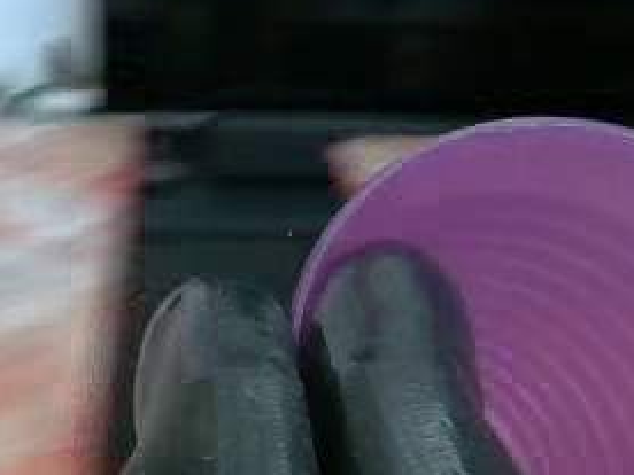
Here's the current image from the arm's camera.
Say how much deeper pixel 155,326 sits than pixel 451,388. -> I'd say 22 mm.
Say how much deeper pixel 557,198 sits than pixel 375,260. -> I'd say 30 mm.
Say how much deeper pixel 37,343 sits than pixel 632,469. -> I'd say 298 mm.
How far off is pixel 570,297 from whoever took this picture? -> Looks like 141 mm.
